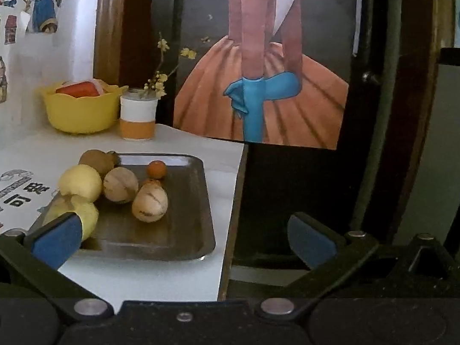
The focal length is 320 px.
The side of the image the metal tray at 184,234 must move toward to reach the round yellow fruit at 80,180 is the left.
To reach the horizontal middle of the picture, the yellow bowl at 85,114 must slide right.
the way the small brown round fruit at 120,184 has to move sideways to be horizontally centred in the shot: right.
